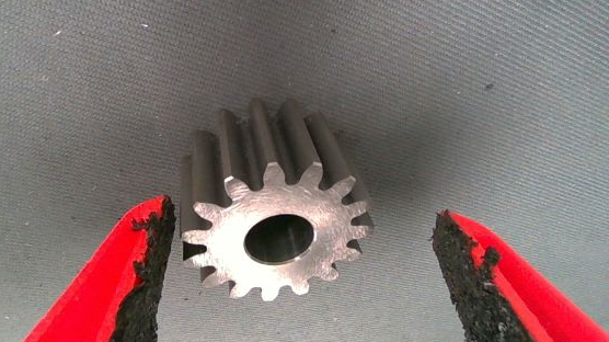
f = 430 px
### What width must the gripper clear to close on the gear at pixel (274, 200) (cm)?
4 centimetres

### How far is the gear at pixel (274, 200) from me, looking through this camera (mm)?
82 millimetres

